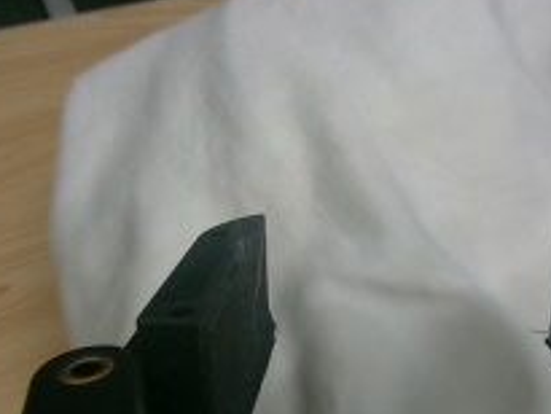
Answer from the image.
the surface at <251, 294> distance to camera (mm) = 96
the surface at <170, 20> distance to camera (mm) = 386
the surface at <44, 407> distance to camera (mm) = 64
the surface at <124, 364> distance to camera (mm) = 70
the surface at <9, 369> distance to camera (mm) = 210
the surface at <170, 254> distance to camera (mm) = 205
